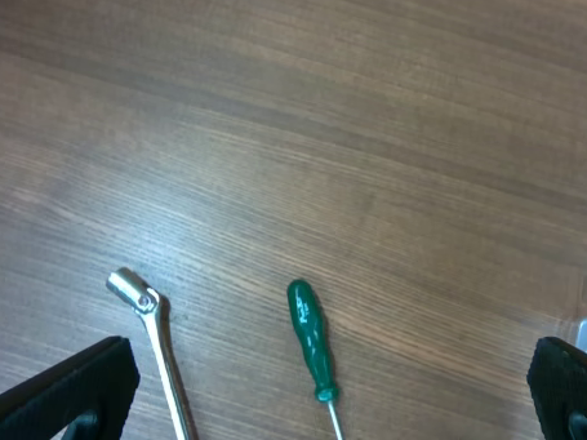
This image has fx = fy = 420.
Prompt: Looking down from my wrist, is the green screwdriver off to my left?
A) Yes
B) No
Response: A)

Prompt: what's the forward distance to the green screwdriver from the fingertips along the gripper's pointing direction
A) 0.018 m
B) 0.133 m
C) 0.069 m
D) 0.035 m
Response: B)

